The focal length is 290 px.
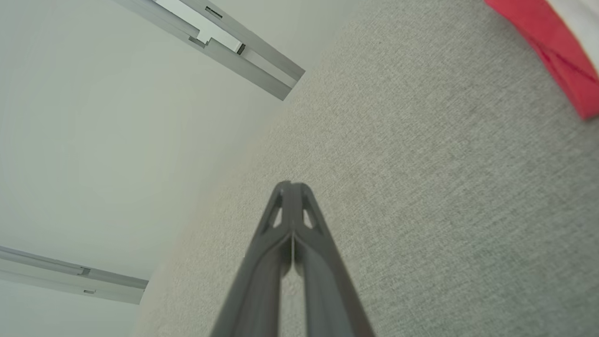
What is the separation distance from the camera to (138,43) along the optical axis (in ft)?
1.89

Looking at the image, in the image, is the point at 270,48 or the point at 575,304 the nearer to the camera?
the point at 575,304

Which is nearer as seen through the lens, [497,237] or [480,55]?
[497,237]

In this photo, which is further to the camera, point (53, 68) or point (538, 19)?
point (53, 68)

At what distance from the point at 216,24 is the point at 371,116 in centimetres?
50.2

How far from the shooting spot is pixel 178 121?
2.333 ft

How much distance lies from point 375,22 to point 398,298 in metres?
0.25

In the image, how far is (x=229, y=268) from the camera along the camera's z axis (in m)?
0.30

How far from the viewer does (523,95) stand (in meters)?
0.15

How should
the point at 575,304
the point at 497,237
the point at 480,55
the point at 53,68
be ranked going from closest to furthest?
the point at 575,304, the point at 497,237, the point at 480,55, the point at 53,68

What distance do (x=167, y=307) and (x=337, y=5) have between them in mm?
645

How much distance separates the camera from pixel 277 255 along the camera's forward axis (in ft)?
0.24

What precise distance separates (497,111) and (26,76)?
0.82 meters

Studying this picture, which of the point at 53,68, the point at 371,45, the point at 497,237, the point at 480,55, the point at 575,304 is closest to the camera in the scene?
the point at 575,304

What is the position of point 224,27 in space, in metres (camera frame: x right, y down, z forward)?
(-0.159, -0.298, 0.598)

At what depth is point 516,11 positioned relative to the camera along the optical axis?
0.15m

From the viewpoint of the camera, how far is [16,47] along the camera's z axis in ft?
1.75

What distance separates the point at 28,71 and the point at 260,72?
1.630ft

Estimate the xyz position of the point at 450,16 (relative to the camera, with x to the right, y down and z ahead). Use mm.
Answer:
(107, -108, 209)

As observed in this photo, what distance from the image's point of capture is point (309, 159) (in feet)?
0.89

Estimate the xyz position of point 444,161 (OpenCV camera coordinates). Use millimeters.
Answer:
(80, -4, 165)

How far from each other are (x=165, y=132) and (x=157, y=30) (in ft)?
0.81

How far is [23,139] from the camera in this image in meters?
0.65
